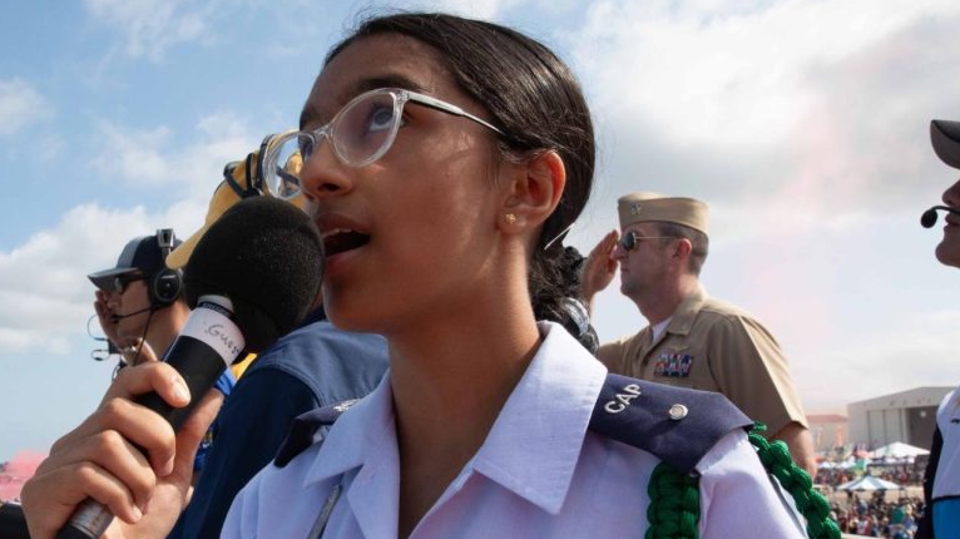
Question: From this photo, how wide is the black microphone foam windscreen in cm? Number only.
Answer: 7.6

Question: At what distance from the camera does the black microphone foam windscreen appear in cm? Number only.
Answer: 61.6

